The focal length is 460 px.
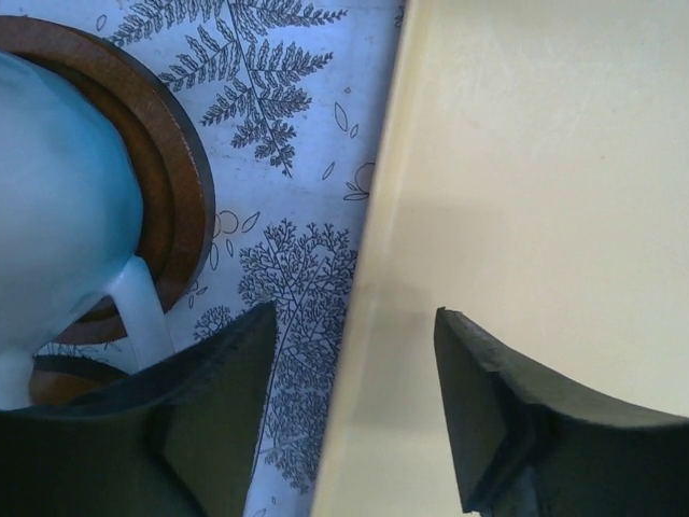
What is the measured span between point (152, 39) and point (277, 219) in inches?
2.71

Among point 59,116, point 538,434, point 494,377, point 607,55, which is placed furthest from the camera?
point 607,55

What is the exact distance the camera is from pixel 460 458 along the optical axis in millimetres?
114

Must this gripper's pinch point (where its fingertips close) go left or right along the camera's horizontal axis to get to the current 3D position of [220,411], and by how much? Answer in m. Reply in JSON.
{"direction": "left", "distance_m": 0.028}

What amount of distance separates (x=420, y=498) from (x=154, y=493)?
0.533ft

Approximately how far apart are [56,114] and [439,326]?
118 mm

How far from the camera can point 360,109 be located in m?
0.150

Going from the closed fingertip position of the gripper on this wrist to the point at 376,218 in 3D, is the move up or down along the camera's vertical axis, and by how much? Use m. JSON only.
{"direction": "up", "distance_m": 0.034}

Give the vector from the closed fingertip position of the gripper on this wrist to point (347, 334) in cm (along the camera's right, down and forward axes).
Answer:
(-0.2, 0.9, 2.7)

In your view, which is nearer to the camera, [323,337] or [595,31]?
[595,31]

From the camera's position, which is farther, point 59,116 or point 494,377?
point 59,116

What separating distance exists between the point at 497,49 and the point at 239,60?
3.19 inches

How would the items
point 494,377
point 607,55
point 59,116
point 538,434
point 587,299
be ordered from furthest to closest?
point 587,299
point 607,55
point 59,116
point 494,377
point 538,434

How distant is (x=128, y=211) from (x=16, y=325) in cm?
5.2

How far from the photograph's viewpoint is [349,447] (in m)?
0.192

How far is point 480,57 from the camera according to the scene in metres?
0.142

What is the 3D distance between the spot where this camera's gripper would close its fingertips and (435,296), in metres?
0.036

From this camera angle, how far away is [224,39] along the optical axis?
5.78 inches

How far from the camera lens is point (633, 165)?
0.485 feet

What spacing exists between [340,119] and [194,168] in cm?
5.0

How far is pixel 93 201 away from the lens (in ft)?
0.401

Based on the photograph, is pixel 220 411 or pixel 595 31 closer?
pixel 220 411

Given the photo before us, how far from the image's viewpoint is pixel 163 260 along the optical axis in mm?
161

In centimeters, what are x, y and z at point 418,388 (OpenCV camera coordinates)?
(2.9, 5.1, 18.1)

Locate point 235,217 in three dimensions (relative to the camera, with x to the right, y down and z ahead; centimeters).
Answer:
(-3.8, -1.5, 16.5)

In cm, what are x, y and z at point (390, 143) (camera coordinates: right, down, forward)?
(1.5, -3.8, 15.2)

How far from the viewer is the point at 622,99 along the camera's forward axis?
142 mm
